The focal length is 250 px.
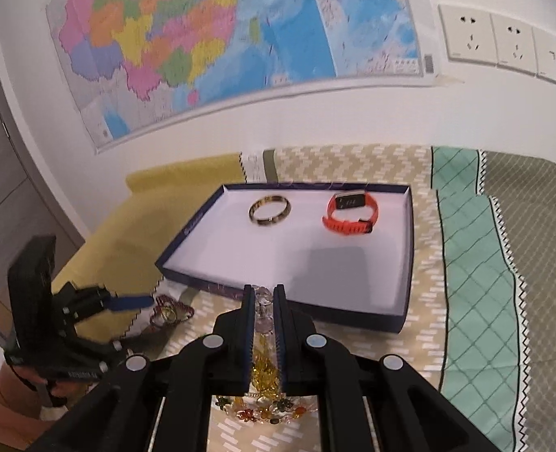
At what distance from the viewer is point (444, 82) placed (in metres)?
0.259

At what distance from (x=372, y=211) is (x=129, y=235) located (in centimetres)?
44.3

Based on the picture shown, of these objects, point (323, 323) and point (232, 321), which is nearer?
point (232, 321)

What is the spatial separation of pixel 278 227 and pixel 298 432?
24.9cm

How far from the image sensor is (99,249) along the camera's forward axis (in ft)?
1.421

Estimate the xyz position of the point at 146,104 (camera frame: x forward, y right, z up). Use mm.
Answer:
(473, -300, 285)

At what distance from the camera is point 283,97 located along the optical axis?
1.239 feet

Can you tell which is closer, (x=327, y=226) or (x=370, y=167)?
(x=327, y=226)

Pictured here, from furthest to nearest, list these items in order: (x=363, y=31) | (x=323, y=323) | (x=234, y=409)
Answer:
(x=363, y=31)
(x=323, y=323)
(x=234, y=409)

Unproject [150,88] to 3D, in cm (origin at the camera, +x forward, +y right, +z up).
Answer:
(43.8, -27.4, 30.5)

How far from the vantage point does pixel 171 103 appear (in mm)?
452

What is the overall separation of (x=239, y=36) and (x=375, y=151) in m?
0.289

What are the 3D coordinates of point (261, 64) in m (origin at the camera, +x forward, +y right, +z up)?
(0.346, -0.022, 0.263)

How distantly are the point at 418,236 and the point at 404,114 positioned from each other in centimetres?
19.3

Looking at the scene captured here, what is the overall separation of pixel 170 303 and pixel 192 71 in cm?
40.4

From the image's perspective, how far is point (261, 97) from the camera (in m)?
0.390

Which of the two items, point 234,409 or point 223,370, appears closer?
point 223,370

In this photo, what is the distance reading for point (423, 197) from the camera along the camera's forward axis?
299 millimetres

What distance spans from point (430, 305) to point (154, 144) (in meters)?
0.643

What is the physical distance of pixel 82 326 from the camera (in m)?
0.273

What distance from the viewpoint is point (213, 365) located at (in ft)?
0.225

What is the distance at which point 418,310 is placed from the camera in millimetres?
197

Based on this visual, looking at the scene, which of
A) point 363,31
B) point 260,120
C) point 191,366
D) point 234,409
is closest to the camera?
point 191,366
